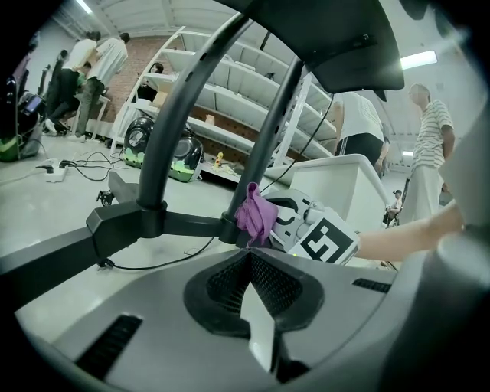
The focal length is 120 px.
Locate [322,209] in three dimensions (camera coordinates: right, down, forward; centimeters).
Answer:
(11.2, 2.5, 15.2)

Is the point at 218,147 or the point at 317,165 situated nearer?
the point at 317,165

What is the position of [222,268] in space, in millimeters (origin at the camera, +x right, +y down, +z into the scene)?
(-16, 52, 69)

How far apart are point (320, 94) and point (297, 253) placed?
217.6cm

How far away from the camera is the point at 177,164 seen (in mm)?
859

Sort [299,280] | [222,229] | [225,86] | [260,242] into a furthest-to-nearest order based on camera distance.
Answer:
[225,86] > [222,229] > [260,242] > [299,280]

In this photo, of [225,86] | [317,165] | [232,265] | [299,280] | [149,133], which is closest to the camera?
[299,280]

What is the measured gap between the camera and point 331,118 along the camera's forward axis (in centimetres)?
161.6

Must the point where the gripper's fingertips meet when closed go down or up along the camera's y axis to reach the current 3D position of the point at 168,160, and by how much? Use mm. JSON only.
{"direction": "up", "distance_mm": 107}

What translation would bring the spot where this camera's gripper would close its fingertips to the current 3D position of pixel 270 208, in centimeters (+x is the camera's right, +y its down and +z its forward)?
(3.7, -2.3, 10.7)

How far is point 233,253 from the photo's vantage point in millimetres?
95

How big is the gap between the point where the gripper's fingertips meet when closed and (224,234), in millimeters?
178

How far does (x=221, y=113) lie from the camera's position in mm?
1571

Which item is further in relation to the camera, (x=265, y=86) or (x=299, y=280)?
(x=265, y=86)

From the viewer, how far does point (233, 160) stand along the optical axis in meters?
1.840

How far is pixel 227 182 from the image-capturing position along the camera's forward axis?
1677 millimetres

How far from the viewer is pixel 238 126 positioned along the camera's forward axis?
1724mm

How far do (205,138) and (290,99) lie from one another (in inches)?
67.32

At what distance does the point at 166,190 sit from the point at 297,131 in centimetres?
151.4

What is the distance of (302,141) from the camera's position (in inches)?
58.42

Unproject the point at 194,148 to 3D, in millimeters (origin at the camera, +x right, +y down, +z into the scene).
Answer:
(-450, -391, 935)

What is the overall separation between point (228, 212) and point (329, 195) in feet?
1.034

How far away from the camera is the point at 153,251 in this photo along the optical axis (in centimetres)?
22.3

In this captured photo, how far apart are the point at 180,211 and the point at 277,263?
0.523 meters

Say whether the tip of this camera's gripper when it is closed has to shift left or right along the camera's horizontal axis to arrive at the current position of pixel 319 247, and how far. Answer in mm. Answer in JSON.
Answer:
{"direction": "right", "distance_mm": 85}

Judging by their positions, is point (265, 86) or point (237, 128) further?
point (237, 128)

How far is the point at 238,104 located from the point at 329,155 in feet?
4.694
